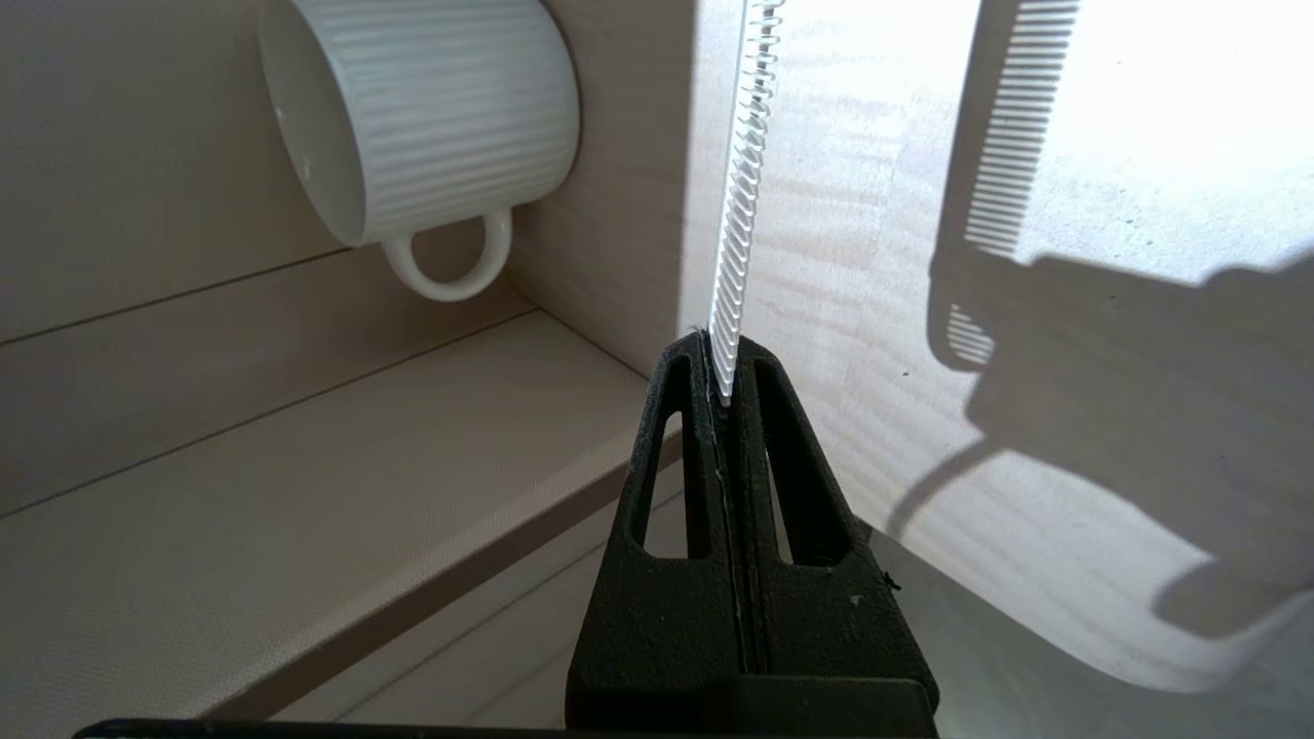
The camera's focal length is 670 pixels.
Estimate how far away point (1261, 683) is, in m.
0.185
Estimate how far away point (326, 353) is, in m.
0.310
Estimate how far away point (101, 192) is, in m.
0.252
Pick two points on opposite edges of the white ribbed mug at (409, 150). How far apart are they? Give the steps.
Real span: about 12.1 cm
Opposite edges: (287, 150), (575, 150)
Apparent span = 575 - 287 = 288 px
